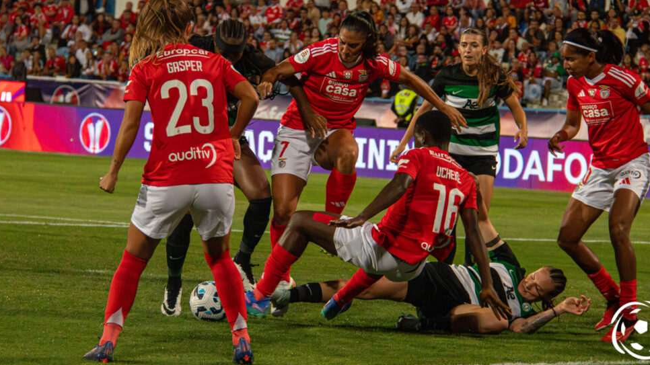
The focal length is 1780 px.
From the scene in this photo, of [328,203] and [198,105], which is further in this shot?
[328,203]

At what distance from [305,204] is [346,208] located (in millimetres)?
950

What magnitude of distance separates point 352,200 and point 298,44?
66.9ft

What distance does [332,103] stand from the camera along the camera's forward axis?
1476 centimetres

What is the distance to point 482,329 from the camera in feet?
40.0

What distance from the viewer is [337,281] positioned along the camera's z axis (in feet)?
42.5

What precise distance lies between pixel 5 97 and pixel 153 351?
113 feet

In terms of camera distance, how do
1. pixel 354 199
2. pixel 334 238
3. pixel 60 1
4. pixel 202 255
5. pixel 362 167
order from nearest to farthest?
pixel 334 238 < pixel 202 255 < pixel 354 199 < pixel 362 167 < pixel 60 1

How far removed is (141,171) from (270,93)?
20540 mm

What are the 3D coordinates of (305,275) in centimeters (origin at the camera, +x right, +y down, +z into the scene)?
(-18, 85, 1621)

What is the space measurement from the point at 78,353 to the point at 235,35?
3740 millimetres

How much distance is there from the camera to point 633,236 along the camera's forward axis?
79.5 ft

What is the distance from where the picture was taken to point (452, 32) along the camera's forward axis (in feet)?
157

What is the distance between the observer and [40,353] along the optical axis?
10.0 meters

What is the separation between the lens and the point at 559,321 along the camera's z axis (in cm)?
1363

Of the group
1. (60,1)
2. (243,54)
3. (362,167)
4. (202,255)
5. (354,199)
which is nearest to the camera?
(243,54)

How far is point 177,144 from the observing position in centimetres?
957

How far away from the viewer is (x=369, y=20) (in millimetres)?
13879

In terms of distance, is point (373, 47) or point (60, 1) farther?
point (60, 1)

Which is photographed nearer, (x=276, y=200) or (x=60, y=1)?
(x=276, y=200)

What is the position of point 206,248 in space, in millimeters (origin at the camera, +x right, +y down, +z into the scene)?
(-669, 372, 10012)

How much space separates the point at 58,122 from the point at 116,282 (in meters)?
30.6

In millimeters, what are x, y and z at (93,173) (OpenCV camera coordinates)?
(-4356, -165, 33489)
